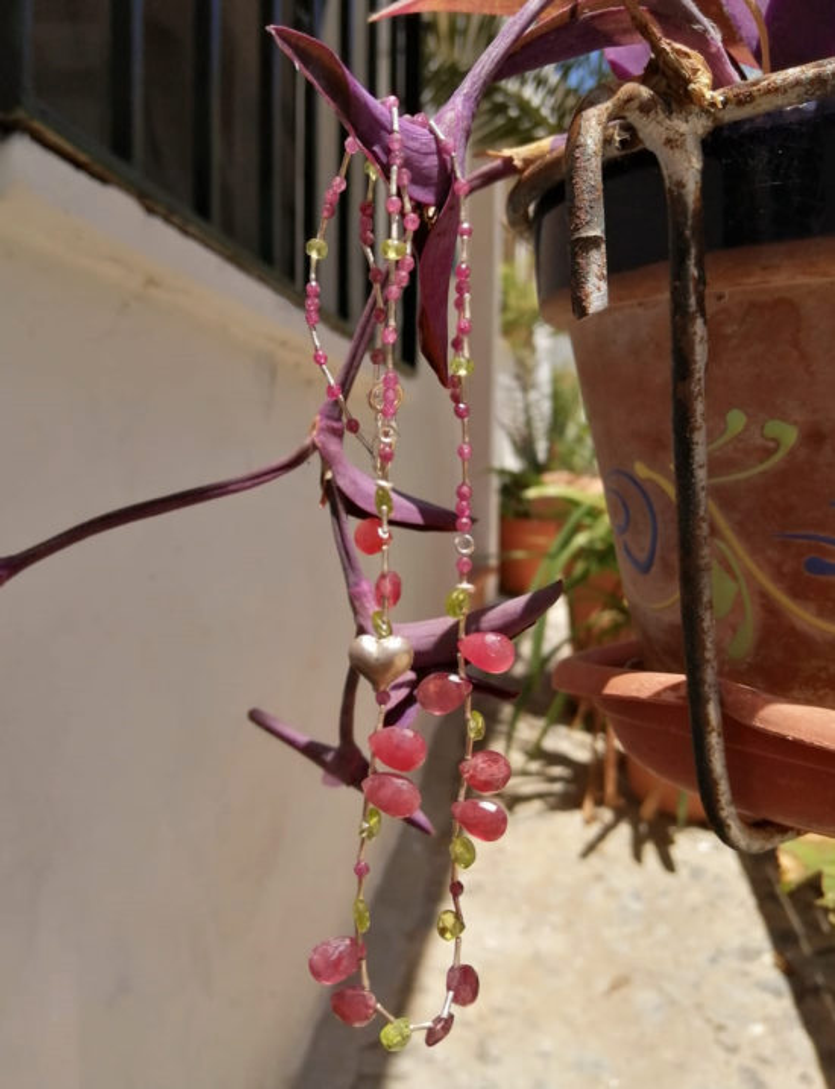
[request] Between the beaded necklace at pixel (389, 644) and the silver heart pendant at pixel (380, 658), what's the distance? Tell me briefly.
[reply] 0.3 cm
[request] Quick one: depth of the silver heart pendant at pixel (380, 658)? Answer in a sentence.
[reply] Its depth is about 22.9 cm.
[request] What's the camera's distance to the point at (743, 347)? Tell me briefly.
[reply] Estimated at 26.2 cm.
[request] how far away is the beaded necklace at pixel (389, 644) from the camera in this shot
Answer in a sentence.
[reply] It's roughly 23.0 cm from the lens.
